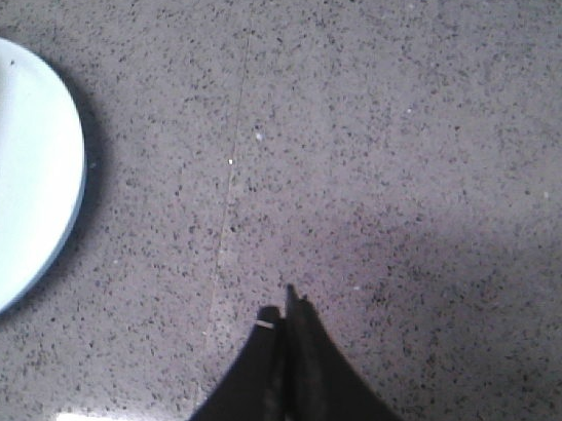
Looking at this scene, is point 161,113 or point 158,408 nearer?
point 158,408

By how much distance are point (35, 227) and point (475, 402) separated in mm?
238

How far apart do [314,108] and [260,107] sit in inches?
1.24

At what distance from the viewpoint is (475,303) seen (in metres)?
0.25

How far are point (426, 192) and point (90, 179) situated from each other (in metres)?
0.19

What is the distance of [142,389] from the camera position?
247mm

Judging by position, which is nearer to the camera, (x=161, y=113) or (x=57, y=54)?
(x=161, y=113)

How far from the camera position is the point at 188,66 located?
0.31 meters

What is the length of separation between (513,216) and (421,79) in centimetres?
9.1

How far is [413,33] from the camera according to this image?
298mm

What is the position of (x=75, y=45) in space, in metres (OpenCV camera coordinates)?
(-0.129, -0.104, 0.319)

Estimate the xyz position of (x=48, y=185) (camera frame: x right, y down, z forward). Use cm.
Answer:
(-12.9, -1.4, 28.3)

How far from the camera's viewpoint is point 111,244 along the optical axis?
0.27 metres

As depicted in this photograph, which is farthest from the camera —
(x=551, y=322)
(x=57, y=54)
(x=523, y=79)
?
(x=57, y=54)

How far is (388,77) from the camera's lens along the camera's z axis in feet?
0.95

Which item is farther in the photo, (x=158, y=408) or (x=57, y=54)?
(x=57, y=54)

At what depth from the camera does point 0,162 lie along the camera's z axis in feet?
0.97

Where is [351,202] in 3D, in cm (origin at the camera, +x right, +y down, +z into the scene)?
(3.8, -0.4, 26.8)

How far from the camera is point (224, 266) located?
0.26 metres

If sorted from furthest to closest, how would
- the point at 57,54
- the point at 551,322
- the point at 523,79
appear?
the point at 57,54 > the point at 523,79 > the point at 551,322

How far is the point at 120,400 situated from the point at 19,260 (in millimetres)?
91

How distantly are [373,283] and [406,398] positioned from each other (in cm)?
5.4

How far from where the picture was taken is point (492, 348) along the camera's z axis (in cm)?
23.9
